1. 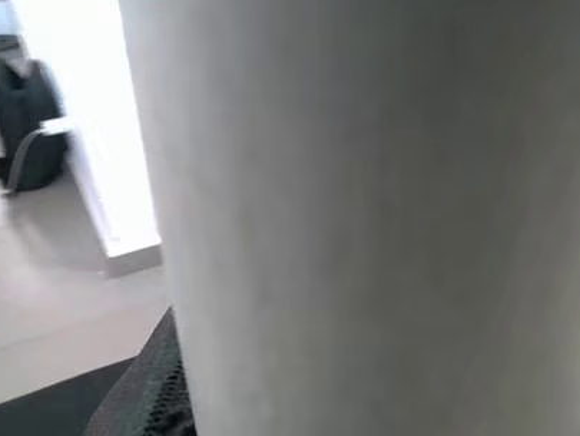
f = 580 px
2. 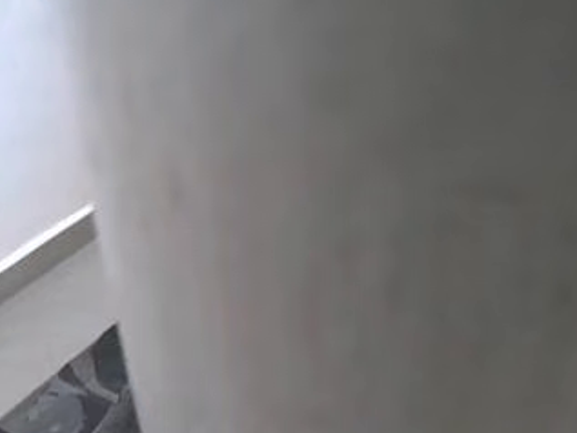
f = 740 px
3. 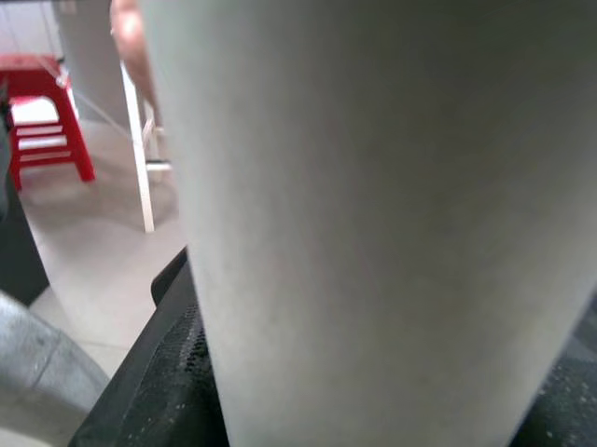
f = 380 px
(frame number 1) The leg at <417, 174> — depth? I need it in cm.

4.4

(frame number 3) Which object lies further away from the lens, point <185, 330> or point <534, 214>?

point <185, 330>

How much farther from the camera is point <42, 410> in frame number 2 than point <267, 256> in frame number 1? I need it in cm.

23.2

